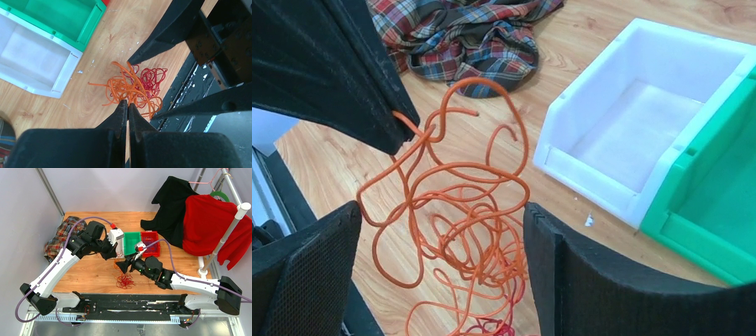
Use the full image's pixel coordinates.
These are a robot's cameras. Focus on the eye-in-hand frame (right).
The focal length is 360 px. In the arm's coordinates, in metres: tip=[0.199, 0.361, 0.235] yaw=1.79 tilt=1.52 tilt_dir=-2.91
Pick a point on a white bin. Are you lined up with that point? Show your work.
White bin: pixel (642, 125)
Where the gripper would land, going straight down: (535, 331)
Error right in the image ≈ 0.144 m
Error up in the image ≈ 0.196 m
Image right, in the arm's axes = (cos(yaw), sin(yaw)) = (cos(1.79), sin(1.79)) = (-0.217, 0.976)
Image up, in the arm's axes = (-sin(yaw), cos(yaw)) = (-0.976, -0.217)
Move = error right × image right + error up × image up = 0.144 × (-0.217, 0.976) + 0.196 × (-0.976, -0.217) = (-0.223, 0.098) m
Goal = tip + move = (0.199, 0.361) + (-0.223, 0.098) = (-0.024, 0.459) m
Length of the move = √((-0.223)² + 0.098²) = 0.244 m
Lined up (within 0.02 m)? 0.244 ≥ 0.02, so no
